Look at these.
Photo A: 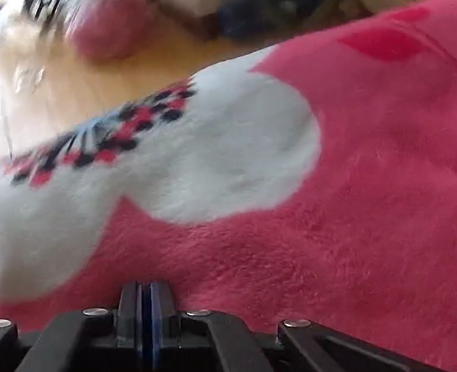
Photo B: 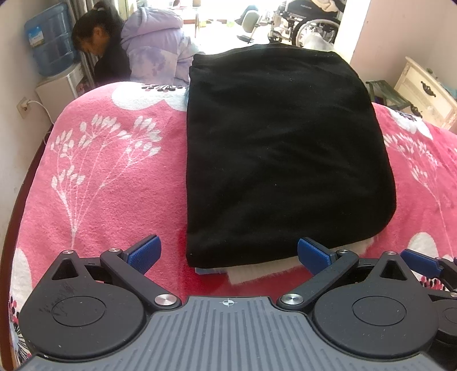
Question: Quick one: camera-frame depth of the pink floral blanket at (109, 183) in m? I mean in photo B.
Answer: About 0.221 m

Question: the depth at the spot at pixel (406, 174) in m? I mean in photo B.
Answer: About 0.281 m

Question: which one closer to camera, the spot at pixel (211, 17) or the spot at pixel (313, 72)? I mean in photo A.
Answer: The spot at pixel (313, 72)

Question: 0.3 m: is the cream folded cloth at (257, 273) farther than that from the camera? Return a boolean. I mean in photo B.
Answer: False

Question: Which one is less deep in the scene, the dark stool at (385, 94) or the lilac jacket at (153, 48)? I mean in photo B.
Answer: The lilac jacket

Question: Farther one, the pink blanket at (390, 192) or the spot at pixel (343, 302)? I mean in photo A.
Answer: The pink blanket at (390, 192)

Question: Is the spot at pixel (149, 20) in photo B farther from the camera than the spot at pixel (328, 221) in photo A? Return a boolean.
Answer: True

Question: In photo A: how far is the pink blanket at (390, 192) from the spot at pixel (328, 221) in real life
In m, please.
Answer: About 0.030 m

